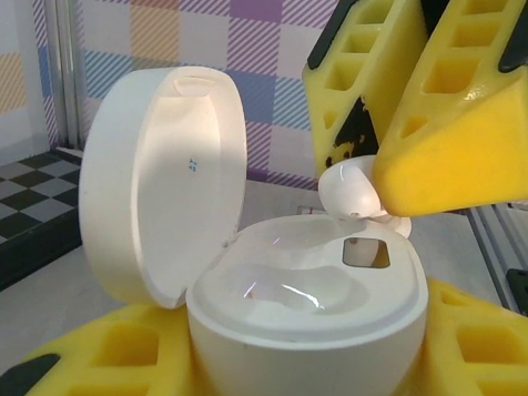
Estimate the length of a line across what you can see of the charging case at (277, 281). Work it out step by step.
Physical size ≈ 5.5 cm
Endpoints: (90, 132), (403, 381)
Size in the image = √((403 - 90)² + (381 - 132)²) = 400 px
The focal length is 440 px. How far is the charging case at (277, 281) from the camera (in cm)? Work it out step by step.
Depth = focal length × physical size / size in the image = 440 × 5.5 / 400 = 6.0 cm
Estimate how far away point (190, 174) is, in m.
0.088
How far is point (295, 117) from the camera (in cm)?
76.4
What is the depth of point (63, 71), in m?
0.766
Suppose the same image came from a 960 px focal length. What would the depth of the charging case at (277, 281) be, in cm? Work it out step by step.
Depth = focal length × physical size / size in the image = 960 × 5.5 / 400 = 13.2 cm
